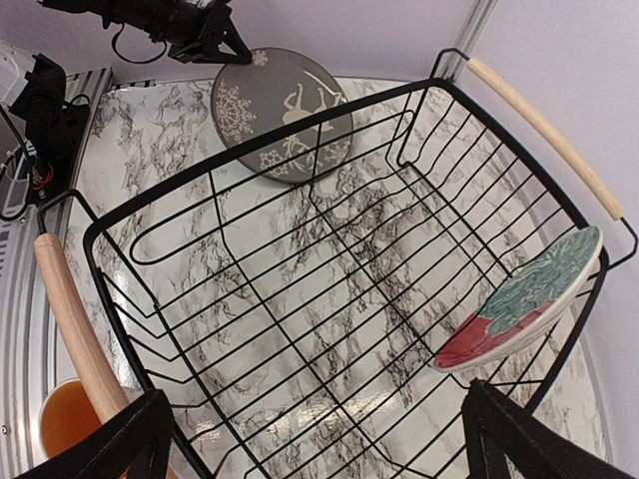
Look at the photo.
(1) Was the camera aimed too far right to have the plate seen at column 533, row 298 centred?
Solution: No.
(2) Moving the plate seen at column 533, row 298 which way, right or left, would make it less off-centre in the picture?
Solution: Left.
